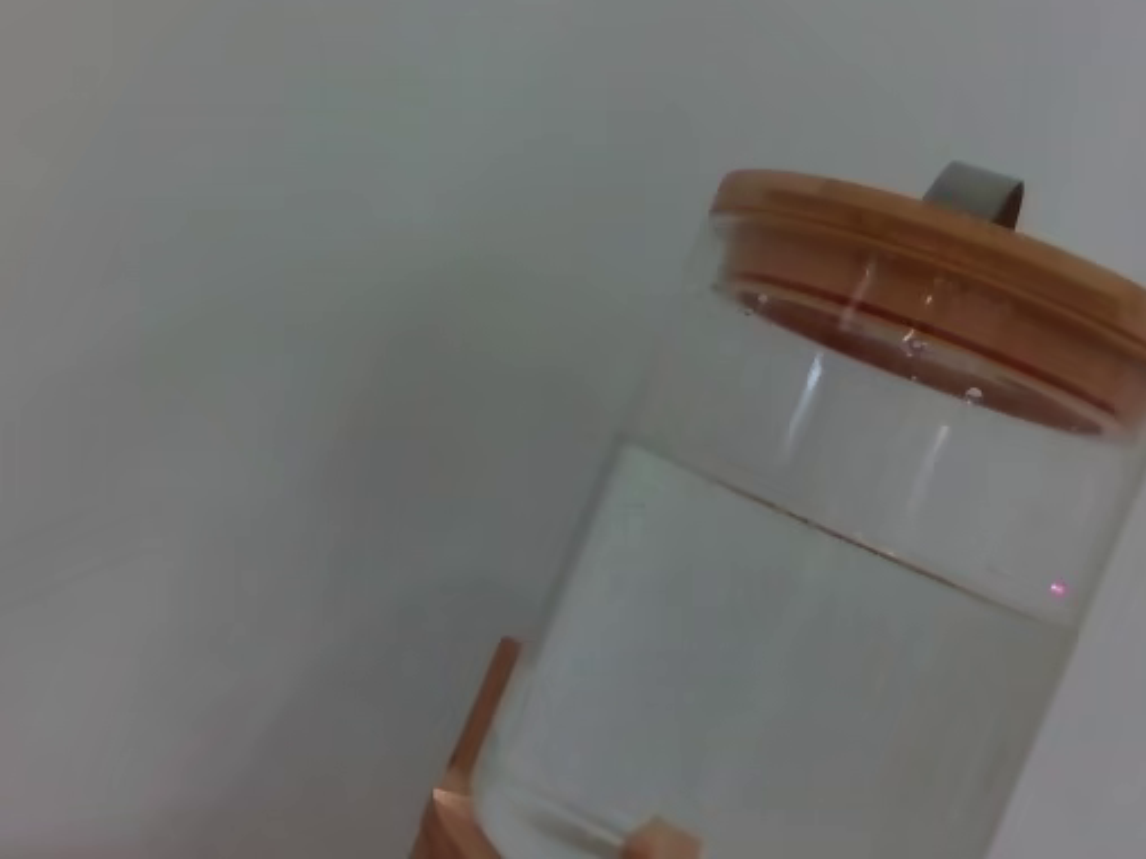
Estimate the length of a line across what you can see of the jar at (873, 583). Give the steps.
Real size ≈ 13.6 cm
Endpoints: (615, 463), (1060, 671)
Size in the image = sqrt((1060 - 615)^2 + (671 - 463)^2) = 491 px
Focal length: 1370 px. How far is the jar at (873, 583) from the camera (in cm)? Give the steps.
Depth = focal length * real size / size in the image = 1370 * 13.6 / 491 = 37.9 cm
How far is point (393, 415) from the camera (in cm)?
52.3
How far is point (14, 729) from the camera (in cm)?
48.7
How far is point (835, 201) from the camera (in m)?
0.365
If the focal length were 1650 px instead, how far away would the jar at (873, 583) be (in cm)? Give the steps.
Depth = focal length * real size / size in the image = 1650 * 13.6 / 491 = 45.7 cm
